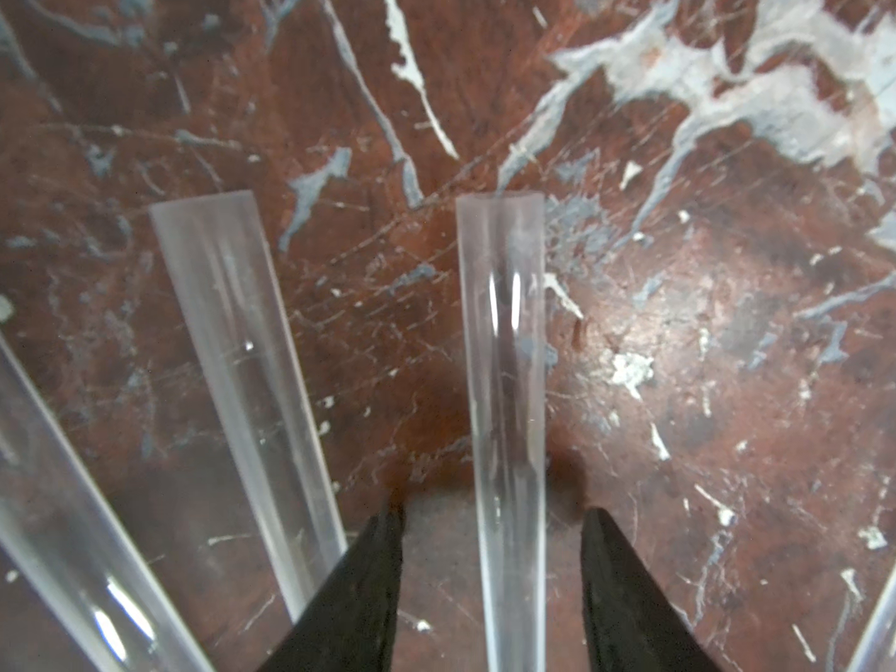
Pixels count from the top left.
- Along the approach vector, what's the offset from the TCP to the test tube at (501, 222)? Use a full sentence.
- Along where the gripper points, the separation between its tips and the test tube at (501, 222) is 1.6 cm.
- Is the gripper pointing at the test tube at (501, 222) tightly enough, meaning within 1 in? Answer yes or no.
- No.
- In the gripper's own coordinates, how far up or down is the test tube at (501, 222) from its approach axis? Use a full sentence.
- The TCP, moving up or down in gripper coordinates to center on the test tube at (501, 222), needs to go 6.3 cm up.
